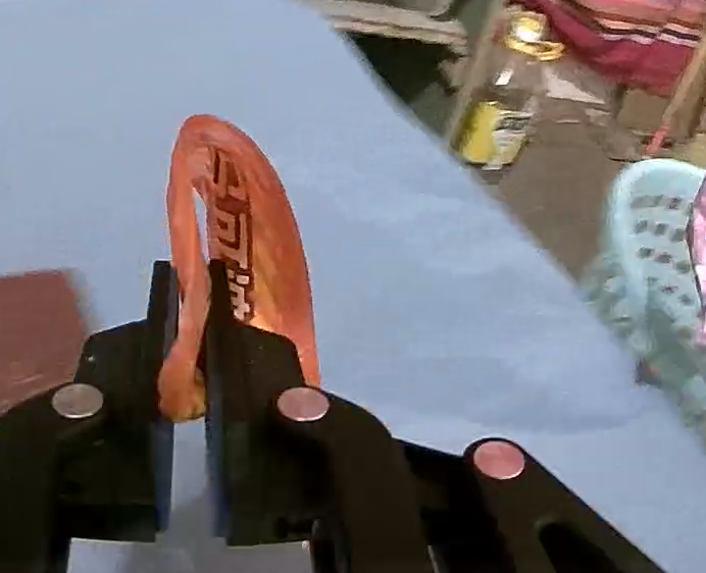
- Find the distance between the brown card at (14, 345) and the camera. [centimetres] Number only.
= 20.2
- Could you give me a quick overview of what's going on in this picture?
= A black gripper is holding up a crinkled piece of orange material with dark printing on it, above a pale blue surface. A reddish-brown flat item lies at the left, and beyond the surface's edge there is a cluttered area with household items.
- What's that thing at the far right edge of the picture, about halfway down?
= A light blue plastic basket with holes
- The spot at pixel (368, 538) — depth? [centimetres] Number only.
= 6.3
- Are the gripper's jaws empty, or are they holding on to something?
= They are holding something between them.
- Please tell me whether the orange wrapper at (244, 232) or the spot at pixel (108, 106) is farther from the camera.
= spot at pixel (108, 106)
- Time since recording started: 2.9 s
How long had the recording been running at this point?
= It had been running for 2.9 seconds.
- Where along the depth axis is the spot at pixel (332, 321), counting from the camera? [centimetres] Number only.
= 27.3
